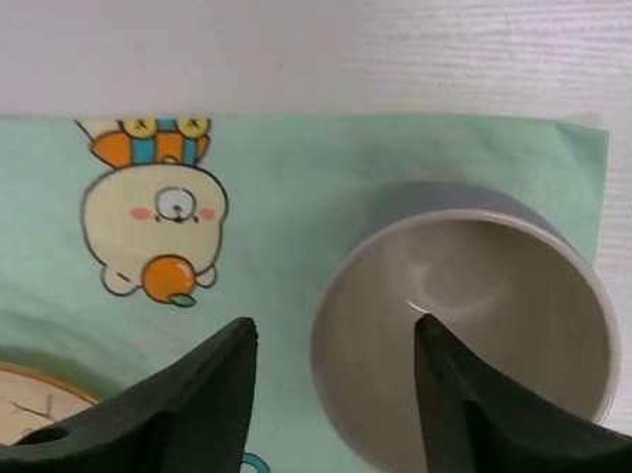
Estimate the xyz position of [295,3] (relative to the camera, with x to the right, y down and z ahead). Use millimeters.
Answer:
(-8, -95, 233)

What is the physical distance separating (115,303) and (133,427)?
214 mm

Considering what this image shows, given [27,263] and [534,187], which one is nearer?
[534,187]

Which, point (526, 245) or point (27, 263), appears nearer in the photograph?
point (526, 245)

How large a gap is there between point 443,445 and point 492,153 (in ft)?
0.58

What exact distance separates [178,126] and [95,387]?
0.14m

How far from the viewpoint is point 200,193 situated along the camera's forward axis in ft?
0.85

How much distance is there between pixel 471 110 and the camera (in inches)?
9.10

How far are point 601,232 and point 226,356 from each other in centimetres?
18.7

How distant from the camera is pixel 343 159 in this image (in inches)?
9.62

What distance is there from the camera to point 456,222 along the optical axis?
0.24 m

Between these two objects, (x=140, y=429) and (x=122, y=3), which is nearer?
(x=140, y=429)

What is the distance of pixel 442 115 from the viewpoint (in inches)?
9.18

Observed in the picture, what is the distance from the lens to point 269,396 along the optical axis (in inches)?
10.91

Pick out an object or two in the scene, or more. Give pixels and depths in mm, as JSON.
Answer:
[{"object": "mug", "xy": [495, 290], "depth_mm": 234}]

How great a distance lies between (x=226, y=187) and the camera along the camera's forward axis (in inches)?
10.08

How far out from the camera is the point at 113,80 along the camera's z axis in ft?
0.83

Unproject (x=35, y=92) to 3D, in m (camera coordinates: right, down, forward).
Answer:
(-0.125, -0.064, 0.261)
